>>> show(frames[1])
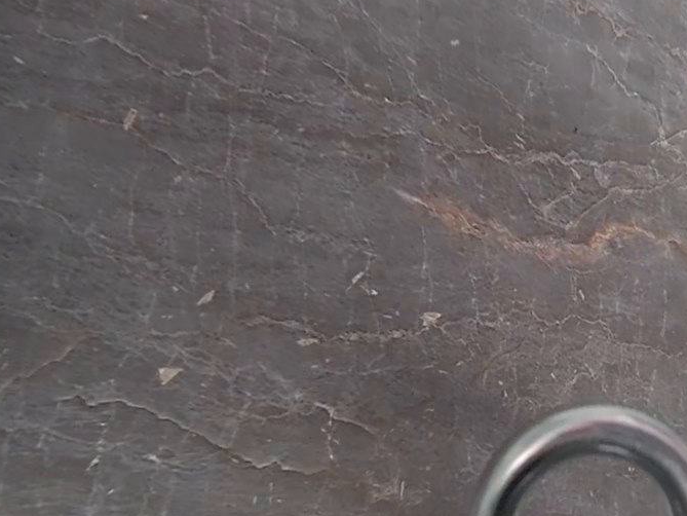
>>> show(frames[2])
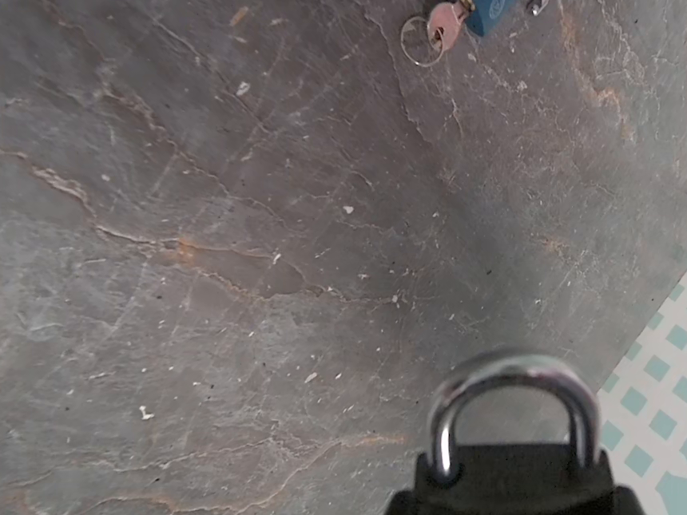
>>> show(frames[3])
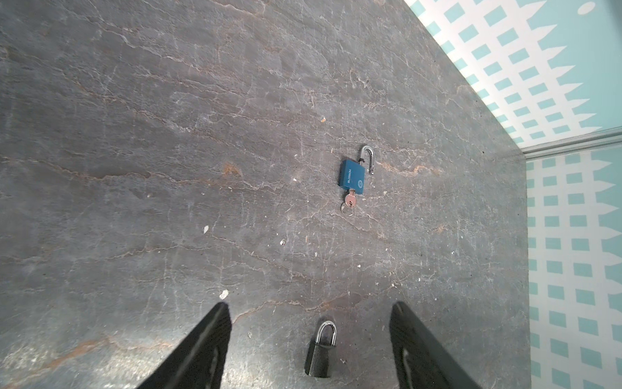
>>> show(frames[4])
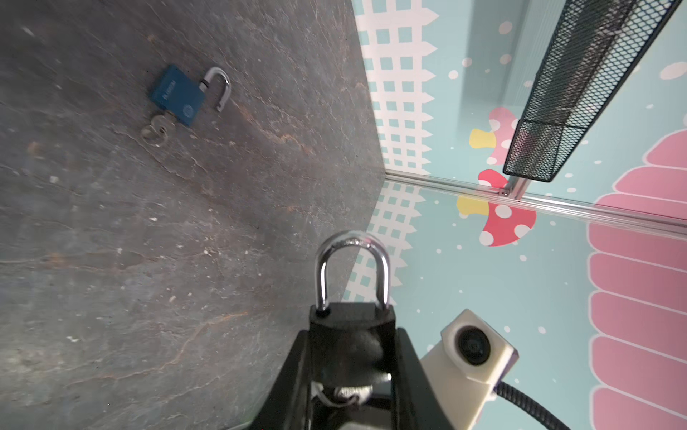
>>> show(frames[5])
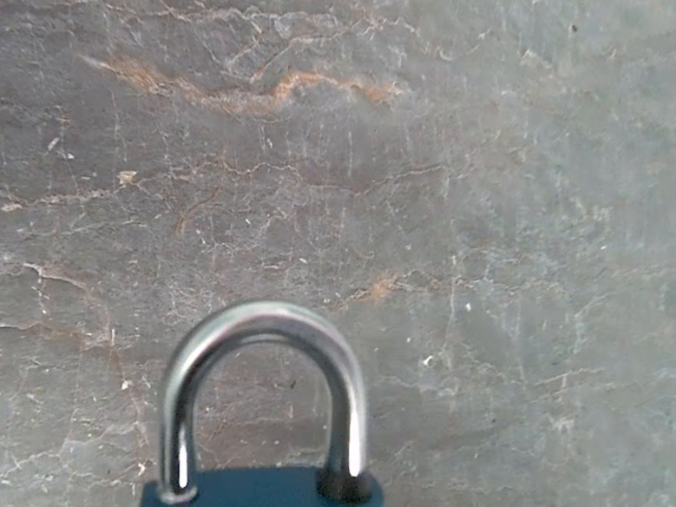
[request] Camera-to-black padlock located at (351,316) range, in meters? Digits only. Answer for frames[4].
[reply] 0.088
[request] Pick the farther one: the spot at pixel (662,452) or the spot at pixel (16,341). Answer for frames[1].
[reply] spot at pixel (16,341)
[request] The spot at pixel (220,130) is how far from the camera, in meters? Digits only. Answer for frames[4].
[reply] 0.275
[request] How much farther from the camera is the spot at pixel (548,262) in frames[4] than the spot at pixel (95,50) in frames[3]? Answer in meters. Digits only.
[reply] 0.503
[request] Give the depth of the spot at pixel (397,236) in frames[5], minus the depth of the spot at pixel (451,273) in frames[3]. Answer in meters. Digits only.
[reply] -0.095
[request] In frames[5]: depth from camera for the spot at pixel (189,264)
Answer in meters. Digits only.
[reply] 0.246
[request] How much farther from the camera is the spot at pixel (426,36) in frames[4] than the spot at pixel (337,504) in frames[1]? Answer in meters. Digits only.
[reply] 0.264
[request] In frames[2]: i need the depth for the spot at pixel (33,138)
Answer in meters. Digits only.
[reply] 0.166
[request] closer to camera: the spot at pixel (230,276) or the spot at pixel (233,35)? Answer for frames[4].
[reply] spot at pixel (233,35)
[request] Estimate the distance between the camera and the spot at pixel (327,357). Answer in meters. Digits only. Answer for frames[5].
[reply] 0.086
